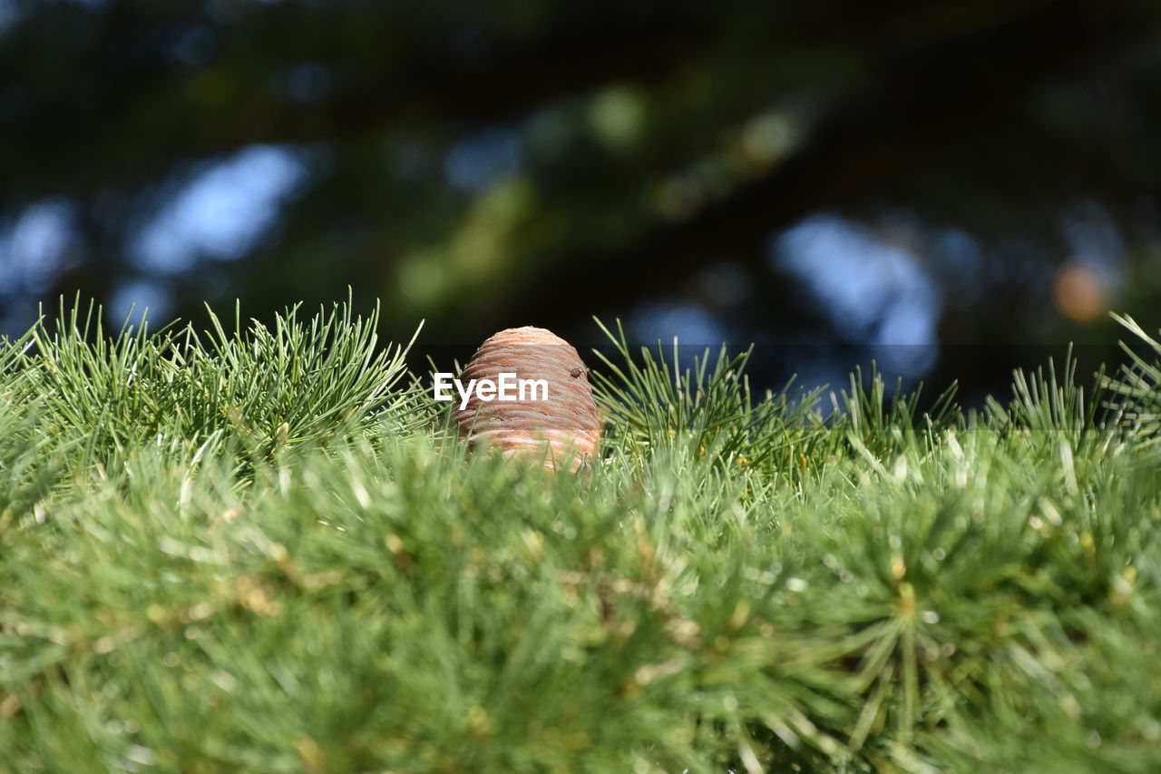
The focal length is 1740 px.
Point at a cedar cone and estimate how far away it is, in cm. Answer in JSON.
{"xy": [538, 414], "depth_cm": 58.8}
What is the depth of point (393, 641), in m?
0.441
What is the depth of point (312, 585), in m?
0.458
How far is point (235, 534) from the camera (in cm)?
46.3
